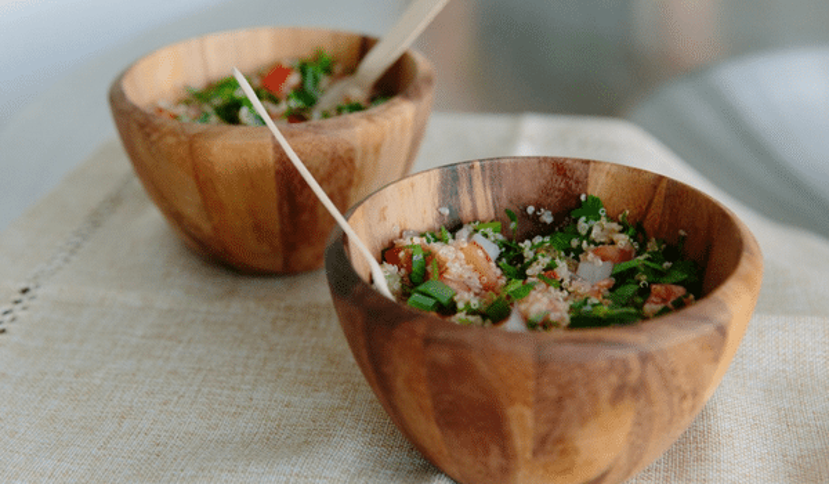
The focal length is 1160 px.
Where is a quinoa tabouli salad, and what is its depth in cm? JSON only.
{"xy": [542, 273], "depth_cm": 45.7}
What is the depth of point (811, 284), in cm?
57.2
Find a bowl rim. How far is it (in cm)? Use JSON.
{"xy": [615, 333], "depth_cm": 37.4}
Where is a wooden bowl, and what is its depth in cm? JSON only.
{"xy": [250, 163], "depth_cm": 51.9}
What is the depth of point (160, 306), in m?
0.567
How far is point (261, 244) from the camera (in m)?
0.556
